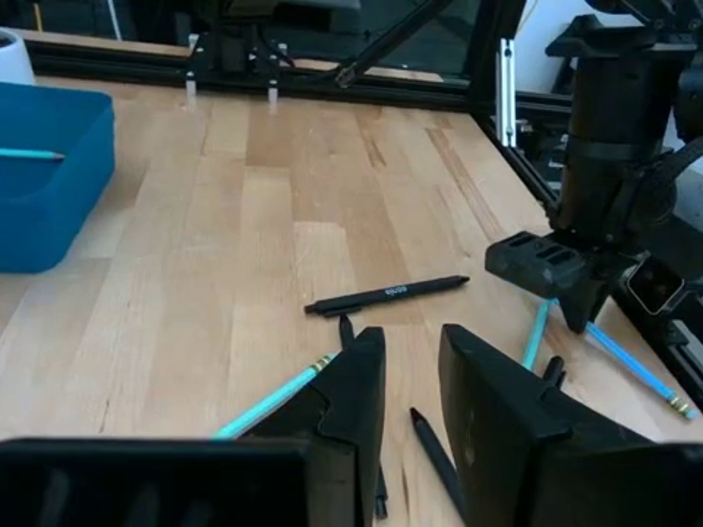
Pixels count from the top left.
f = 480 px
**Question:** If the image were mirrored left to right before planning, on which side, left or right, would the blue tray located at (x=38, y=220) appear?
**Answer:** right

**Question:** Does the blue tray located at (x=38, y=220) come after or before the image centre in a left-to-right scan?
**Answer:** before

